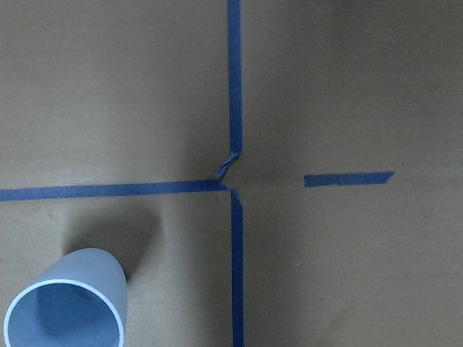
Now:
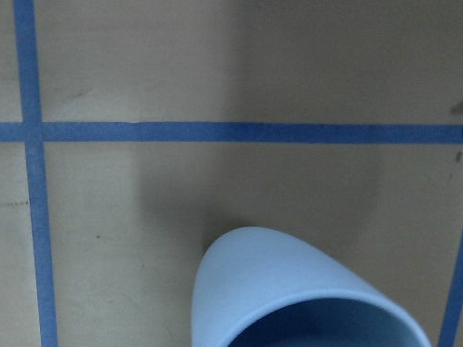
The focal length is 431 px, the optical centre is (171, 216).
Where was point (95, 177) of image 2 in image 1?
out of view
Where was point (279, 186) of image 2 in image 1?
[107, 221]
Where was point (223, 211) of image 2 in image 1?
[75, 239]
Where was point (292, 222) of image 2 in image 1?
[120, 243]
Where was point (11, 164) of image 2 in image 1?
out of view
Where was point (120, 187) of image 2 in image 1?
[10, 228]
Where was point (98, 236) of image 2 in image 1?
[0, 259]
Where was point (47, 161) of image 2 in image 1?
out of view
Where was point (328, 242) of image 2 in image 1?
[144, 254]
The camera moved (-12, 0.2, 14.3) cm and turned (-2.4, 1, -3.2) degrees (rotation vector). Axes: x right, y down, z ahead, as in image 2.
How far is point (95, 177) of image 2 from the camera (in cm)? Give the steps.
Same point in image 1: out of view, so can't triangulate
Depth ~ 23.1 cm
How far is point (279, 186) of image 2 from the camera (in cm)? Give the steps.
Same point in image 1: (107, 221)
Lens distortion: small
With the camera's turn undone = (107, 221) rotated by (2.4, -1, 3.2) degrees = (100, 199)
Parallax in x = 100 - 279 = -179 px
Pixels from centre = 100 - 171 = -71 px
Depth = (focal length * move right - pixels from centre * move ahead) / parallax = (431 * (-12) - (-71) * 14.3) / (-179) = (-5172 - (-1015.3)) / (-179) = -4156.7 / (-179) = 23.2 cm
